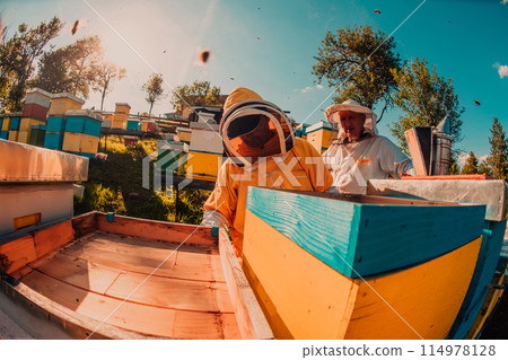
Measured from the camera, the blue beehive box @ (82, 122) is 11 ft away.
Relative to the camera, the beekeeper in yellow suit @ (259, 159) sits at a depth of 5 ft.
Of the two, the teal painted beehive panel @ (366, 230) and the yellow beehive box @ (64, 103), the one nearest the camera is the teal painted beehive panel.
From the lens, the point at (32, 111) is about 13 ft away.
